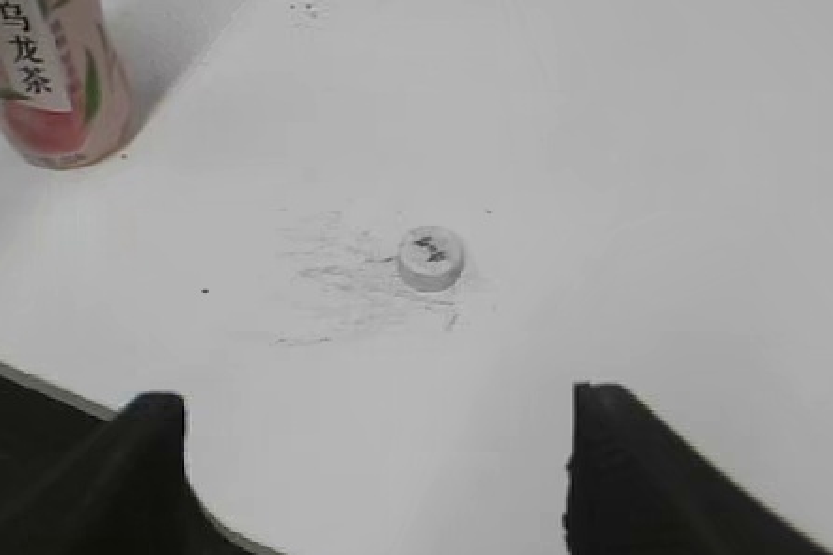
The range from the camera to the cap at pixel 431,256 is 41.1 cm.
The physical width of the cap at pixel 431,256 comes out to 3.0 cm.
